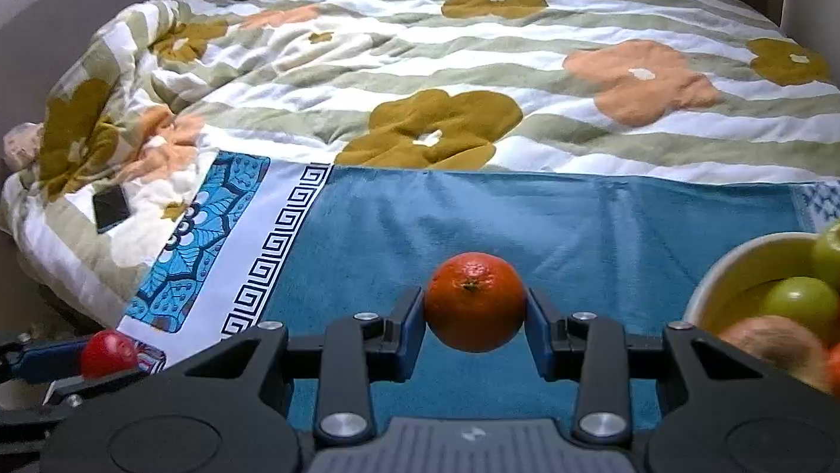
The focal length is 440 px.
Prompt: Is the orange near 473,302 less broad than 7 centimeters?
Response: Yes.

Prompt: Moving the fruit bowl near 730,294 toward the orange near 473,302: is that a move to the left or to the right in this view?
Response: left

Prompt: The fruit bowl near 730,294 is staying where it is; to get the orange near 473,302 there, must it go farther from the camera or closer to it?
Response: farther

